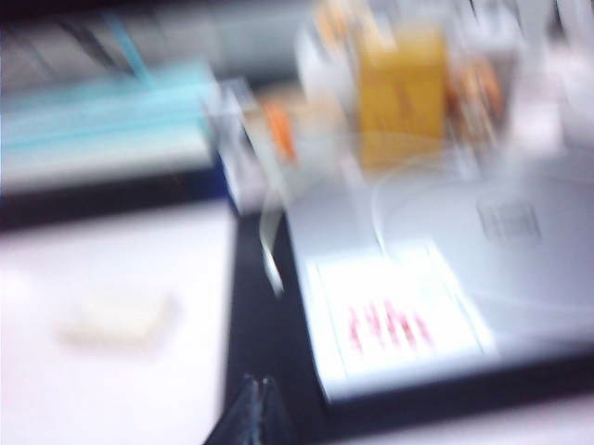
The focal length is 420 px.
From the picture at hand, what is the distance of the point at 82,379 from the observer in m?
0.270

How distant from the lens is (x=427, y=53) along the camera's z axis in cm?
39.2

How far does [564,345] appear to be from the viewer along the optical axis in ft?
0.764

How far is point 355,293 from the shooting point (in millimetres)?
280

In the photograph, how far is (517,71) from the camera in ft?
1.510

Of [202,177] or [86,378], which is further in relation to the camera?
[202,177]

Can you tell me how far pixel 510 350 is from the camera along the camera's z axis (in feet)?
0.763

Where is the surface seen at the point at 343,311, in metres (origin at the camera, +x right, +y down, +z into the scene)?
(0.026, 0.057, 0.268)

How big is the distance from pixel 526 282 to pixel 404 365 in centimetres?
10.3

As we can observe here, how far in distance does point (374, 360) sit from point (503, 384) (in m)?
0.068

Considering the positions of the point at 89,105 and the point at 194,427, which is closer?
the point at 194,427

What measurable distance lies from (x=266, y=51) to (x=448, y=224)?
0.428 meters

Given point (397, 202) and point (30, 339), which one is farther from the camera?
point (397, 202)

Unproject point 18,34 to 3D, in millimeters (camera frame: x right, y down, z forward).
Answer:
(-300, -197, 444)

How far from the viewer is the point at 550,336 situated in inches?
9.29

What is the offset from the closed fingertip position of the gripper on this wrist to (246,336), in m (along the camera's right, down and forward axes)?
(-0.029, 0.040, 0.188)

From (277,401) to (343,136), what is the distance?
1.421 feet

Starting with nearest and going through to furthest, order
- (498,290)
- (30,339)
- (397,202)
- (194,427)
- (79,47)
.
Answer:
(194,427) → (498,290) → (30,339) → (397,202) → (79,47)

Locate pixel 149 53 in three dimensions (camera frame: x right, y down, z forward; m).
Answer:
(-0.219, -0.242, 0.610)

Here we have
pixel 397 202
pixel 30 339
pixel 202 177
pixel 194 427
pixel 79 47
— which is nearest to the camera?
pixel 194 427

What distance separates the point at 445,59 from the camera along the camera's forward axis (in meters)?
0.397

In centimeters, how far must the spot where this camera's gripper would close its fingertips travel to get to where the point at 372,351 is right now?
15.6

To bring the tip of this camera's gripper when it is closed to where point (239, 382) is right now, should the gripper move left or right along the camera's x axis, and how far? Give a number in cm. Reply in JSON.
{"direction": "left", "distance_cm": 2.9}

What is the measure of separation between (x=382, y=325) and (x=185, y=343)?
0.438ft

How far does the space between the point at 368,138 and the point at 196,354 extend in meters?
0.280

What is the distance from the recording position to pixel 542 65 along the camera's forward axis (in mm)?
680

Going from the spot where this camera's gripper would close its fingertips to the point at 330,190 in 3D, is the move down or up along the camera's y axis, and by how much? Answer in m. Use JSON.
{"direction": "up", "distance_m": 0.066}
